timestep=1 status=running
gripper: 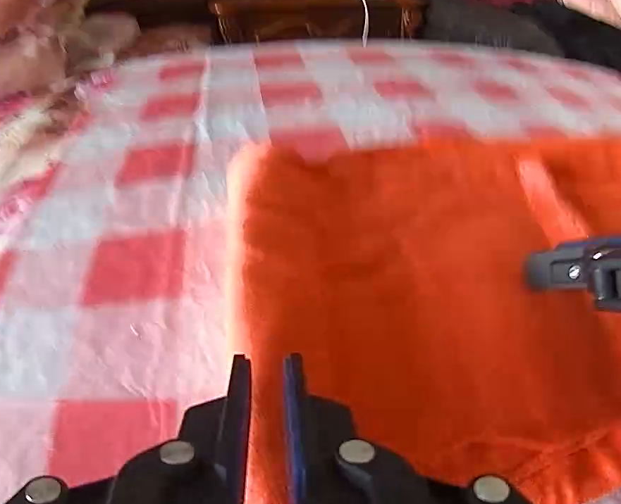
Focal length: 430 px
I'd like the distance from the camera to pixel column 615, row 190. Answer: About 10.1 inches.
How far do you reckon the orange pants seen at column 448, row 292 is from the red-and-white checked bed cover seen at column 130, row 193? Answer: About 8.4 inches.
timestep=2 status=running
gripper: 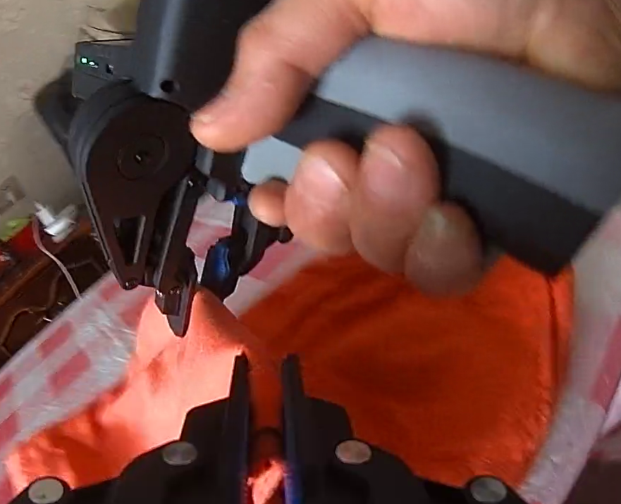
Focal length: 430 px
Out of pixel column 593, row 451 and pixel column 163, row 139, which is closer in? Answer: Pixel column 163, row 139.
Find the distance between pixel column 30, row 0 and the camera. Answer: About 45.7 inches.
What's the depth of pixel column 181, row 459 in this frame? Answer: About 2.9 inches.
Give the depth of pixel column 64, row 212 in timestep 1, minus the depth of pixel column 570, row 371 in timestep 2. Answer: 2.7 inches.
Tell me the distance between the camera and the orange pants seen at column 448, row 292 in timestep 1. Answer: About 7.5 inches.
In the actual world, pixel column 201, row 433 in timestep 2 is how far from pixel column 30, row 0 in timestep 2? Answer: About 68.7 inches.
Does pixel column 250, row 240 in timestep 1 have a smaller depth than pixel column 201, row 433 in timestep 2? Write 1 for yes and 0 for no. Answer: 0
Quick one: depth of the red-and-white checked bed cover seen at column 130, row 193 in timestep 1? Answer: About 11.0 inches.
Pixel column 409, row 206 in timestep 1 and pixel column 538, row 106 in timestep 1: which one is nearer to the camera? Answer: Pixel column 409, row 206 in timestep 1.
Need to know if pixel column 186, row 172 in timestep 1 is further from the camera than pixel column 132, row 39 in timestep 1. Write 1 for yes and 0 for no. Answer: 0
